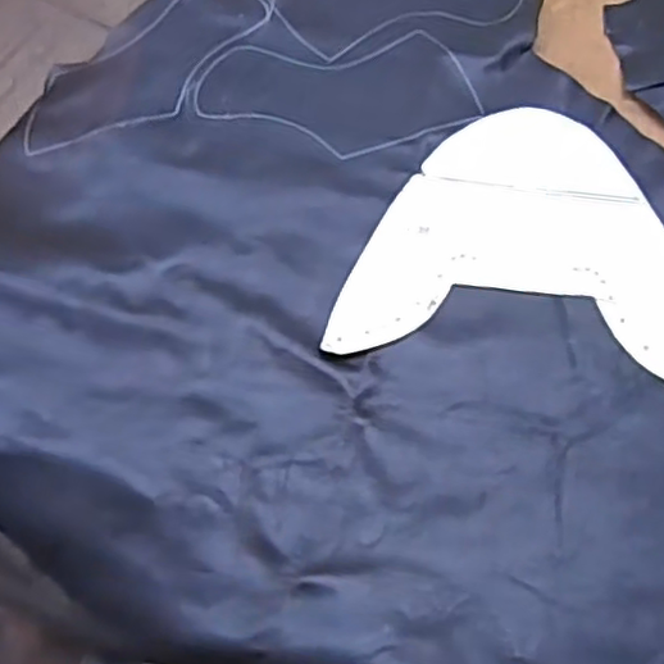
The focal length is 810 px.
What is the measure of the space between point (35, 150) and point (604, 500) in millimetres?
430

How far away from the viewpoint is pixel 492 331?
0.482 metres

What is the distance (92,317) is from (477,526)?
0.255 metres

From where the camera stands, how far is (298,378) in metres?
0.477

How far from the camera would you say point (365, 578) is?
1.407 ft

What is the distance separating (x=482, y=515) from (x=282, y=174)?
10.05 inches

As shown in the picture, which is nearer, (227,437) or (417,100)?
(227,437)

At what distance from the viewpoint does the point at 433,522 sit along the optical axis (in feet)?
1.435

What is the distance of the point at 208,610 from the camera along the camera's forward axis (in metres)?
0.429

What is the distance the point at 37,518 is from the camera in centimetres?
46.3

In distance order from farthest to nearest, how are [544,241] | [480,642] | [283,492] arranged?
1. [544,241]
2. [283,492]
3. [480,642]

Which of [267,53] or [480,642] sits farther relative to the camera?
[267,53]

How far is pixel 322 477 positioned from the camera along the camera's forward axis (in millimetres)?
456

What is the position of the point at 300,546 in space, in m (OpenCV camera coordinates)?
(-0.016, 0.114, 0.441)

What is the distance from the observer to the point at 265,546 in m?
0.441

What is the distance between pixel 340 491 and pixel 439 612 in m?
0.082

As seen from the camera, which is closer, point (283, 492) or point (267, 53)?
point (283, 492)

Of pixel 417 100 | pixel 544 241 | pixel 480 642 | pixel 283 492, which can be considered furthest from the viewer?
pixel 417 100

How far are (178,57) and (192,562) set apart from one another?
35.3 centimetres

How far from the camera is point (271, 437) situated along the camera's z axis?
465 mm

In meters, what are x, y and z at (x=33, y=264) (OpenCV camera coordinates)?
(-0.180, -0.042, 0.514)

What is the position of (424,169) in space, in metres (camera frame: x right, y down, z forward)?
(0.062, -0.107, 0.527)

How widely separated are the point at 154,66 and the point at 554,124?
0.289 meters
